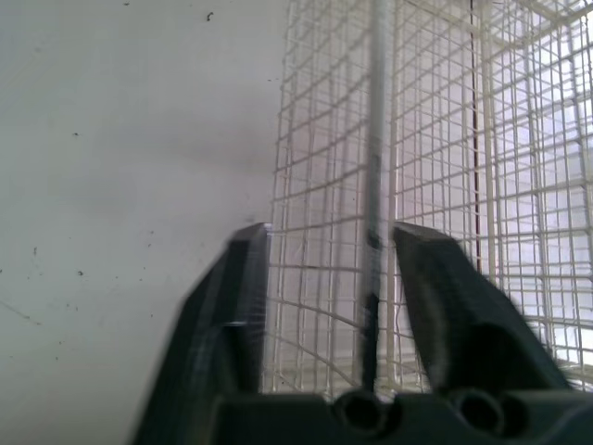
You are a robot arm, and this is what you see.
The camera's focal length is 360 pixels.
Determine whether the surface at [226, 261] is located at a distance greater than 200 millimetres from the camera. Return JSON.
=> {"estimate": false}
How far does the surface at [41, 281] lie from the point of view of this shot (millimeters)? Return JSON.
=> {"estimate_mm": 132}
Estimate the distance between the camera and the surface at [190, 260]. I need it in millimeters. Return JSON.
=> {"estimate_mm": 156}
Work out which of the surface at [16, 16] and the surface at [258, 35] is closer to the camera. Return JSON.
=> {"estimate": "surface at [16, 16]"}
From the camera, how far is the surface at [194, 177] (millimeters)? Return JSON.
=> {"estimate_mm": 160}
